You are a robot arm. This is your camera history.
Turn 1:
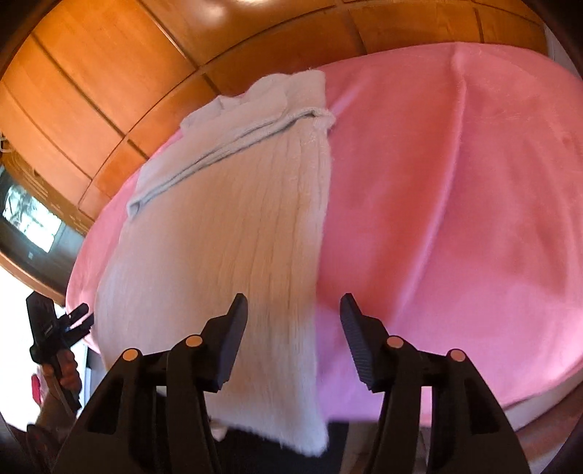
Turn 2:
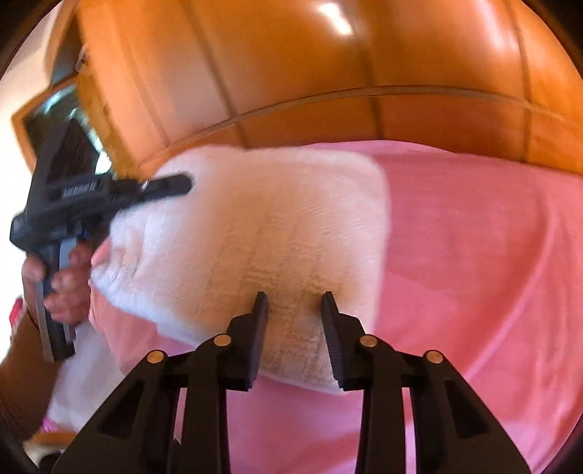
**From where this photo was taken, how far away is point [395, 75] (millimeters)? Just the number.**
328

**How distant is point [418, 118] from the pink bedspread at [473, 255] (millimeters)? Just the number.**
360

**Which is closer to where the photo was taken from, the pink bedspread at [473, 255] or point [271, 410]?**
point [271, 410]

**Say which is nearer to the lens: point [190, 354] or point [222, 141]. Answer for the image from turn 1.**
point [190, 354]

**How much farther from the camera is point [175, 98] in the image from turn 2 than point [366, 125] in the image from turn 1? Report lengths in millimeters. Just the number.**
343

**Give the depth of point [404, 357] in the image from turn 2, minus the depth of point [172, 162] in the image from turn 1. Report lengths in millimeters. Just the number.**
-287

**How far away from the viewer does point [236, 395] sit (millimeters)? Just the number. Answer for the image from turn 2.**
163

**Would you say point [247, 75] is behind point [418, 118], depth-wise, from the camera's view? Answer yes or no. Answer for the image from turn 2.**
yes

